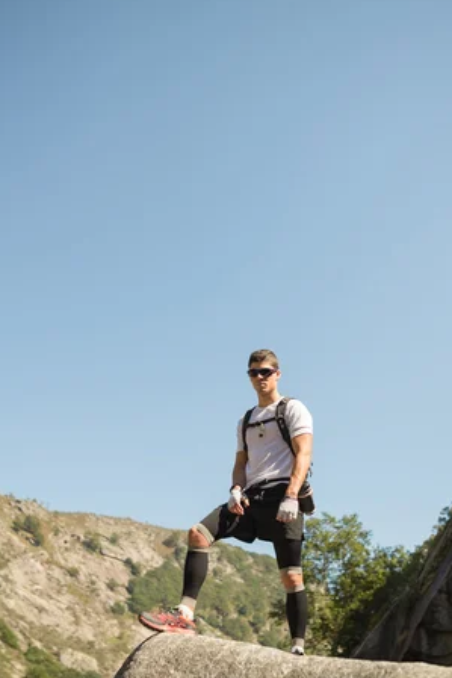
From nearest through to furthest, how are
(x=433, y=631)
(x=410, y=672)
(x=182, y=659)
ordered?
(x=410, y=672), (x=182, y=659), (x=433, y=631)

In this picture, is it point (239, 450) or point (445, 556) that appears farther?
point (445, 556)

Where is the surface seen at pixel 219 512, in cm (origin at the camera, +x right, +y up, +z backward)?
(-6, -183, -744)

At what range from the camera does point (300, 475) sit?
709 centimetres

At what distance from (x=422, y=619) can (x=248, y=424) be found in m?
18.2

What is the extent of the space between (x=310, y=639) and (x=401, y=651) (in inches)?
854

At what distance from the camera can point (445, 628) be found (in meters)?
21.4

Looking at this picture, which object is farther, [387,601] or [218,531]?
[387,601]

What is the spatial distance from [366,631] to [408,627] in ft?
51.8

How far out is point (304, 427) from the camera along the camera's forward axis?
24.1ft

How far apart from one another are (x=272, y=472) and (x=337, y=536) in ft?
133

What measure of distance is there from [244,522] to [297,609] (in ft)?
3.31

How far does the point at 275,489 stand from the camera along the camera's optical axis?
7.30m

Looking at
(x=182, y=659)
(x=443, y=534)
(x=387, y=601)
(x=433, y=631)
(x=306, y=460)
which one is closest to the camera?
(x=182, y=659)

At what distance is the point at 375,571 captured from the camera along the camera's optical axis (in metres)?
44.1

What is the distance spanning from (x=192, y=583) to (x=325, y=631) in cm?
3844

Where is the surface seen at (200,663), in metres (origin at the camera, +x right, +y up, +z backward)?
(-0.22, -2.72, -5.85)

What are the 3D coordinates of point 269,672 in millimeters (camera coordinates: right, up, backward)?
(345, -2639, -5505)

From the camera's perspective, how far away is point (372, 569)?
4442cm

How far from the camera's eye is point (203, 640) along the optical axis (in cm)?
615

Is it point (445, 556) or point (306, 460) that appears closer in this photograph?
point (306, 460)

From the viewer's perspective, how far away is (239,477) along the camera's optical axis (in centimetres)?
776

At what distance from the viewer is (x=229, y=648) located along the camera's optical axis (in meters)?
5.95
